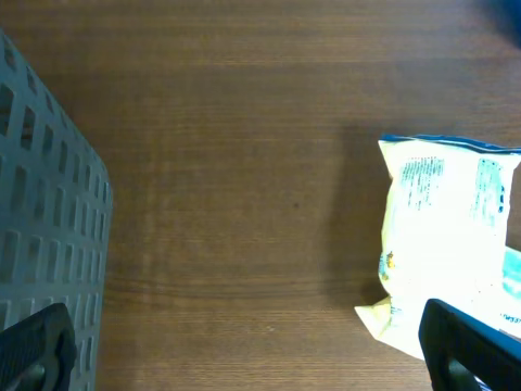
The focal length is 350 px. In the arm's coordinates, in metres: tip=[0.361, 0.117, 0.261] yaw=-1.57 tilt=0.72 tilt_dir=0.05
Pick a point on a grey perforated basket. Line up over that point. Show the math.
Grey perforated basket: at (7, 194)
Spot straight below the gripper: (260, 300)
Offset right in the image ≈ -0.130 m
Offset up in the image ≈ 0.056 m
Image right, in the arm's axes = (cos(yaw), sin(yaw)) = (cos(-1.57), sin(-1.57)) = (0.001, -1.000)
Image up, in the arm's axes = (-sin(yaw), cos(yaw)) = (1.000, 0.001)
Move = offset right · image right + offset up · image up = -0.130 · (0.001, -1.000) + 0.056 · (1.000, 0.001) = (0.056, 0.130) m
New position = tip + move = (0.361, 0.117) + (0.056, 0.130) = (0.417, 0.247) m
Length of the move = √(0.056² + 0.130²) = 0.142 m
Lined up to begin with (within 0.02 m)? 0.142 ≥ 0.02, so no
